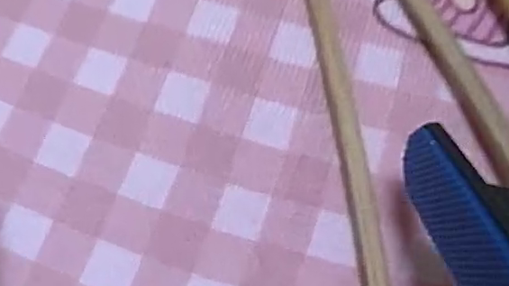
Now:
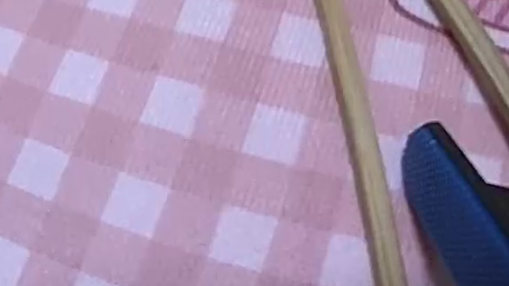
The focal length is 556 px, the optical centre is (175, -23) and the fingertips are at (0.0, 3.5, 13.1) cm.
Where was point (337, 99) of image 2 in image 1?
[325, 95]
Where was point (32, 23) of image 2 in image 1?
[59, 23]
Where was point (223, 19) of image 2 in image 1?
[228, 24]
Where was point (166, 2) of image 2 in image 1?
[178, 8]
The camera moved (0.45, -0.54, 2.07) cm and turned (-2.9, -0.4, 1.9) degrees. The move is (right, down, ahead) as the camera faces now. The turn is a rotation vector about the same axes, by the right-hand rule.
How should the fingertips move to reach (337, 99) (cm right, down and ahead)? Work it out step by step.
Match in image 1: (325, 95)
Lens distortion: small
Corrected for the turn = (325, 95) rotated by (2.9, 0.4, -1.9) degrees = (331, 61)
Parallax in y = 61 − 99 = -38 px
Pixels from centre = 61 − (-23) = 84 px
Depth = (focal length × move down − pixels from centre × move ahead) ÷ parallax = (556 × (-0.54) − 84 × 2.07) ÷ (-38) = (-300.24 − 173.88) ÷ (-38) = -474.12 ÷ (-38) = 12.5 cm
Right of the camera ≈ 3.8 cm
Down from the camera ≈ 2.9 cm
From the fingertips = (right, down, depth) − fingertips = (3.8, 2.9, 12.5) − (0.0, 3.5, 13.1) = (3.8, -0.6, -0.6) cm
Would closing now pinch that exact spot? maybe
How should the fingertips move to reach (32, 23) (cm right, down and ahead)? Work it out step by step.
Match in image 1: (59, 23)
Lens distortion: small
Corrected for the turn = (59, 23) rotated by (2.9, 0.4, -1.9) degrees = (65, -2)
Parallax in x = 65 − 32 = 33 px
Pixels from centre = 65 − 175 = -110 px
Depth = (focal length × move right − pixels from centre × move ahead) ÷ parallax = (556 × 0.45 − (-110) × 2.07) ÷ 33 = (250.2 − (-227.7)) ÷ 33 = 477.9 ÷ 33 = 14.5 cm
Right of the camera = (x − centre x) × depth ÷ focal length = (32 − 175) × 14.5 ÷ 556 = -3.7 cm
Down from the camera = (y − centre y) × depth ÷ focal length = (23 − (-23)) × 14.5 ÷ 556 = 1.2 cm
From the fingertips = (right, down, depth) − fingertips = (-3.7, 1.2, 14.5) − (0.0, 3.5, 13.1) = (-3.7, -2.3, 1.4) cm
Would closing now pinch that exact spot? no
